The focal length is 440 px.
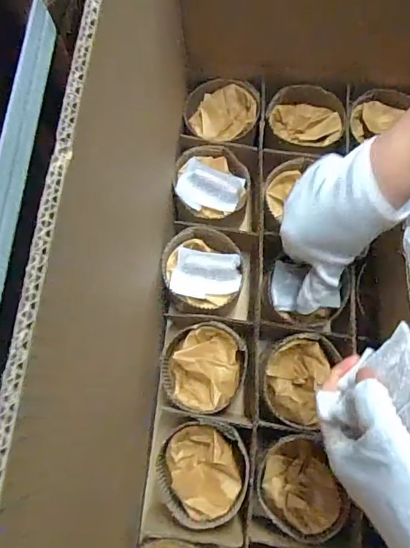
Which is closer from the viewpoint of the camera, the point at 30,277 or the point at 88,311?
the point at 30,277

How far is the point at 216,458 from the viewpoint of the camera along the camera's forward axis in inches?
16.11

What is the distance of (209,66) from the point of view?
0.503m

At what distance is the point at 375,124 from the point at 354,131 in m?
0.025

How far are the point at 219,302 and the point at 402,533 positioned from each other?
25.3 centimetres

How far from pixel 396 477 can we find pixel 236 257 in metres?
0.260

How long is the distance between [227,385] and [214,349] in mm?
37

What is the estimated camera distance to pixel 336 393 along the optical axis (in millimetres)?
321

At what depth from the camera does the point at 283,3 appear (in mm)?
435

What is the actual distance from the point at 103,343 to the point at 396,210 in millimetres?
351

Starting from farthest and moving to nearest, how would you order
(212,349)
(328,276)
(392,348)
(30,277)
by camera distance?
(212,349), (328,276), (392,348), (30,277)

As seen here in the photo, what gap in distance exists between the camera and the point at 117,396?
510 mm

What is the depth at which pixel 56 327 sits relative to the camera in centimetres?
49.8

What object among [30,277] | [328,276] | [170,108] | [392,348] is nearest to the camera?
[30,277]

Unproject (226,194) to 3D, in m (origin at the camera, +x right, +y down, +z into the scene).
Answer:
(0.024, -0.088, 0.482)

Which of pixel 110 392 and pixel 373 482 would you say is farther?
pixel 110 392

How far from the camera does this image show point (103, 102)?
1.558ft

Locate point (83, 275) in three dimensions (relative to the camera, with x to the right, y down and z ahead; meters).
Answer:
(-0.140, 0.002, 0.506)

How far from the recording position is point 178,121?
50.4cm

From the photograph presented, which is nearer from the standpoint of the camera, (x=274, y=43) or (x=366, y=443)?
(x=366, y=443)

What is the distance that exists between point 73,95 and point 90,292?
13.23 inches

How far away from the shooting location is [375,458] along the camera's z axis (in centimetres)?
26.1

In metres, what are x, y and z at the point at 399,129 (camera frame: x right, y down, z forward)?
(0.130, -0.096, 0.292)
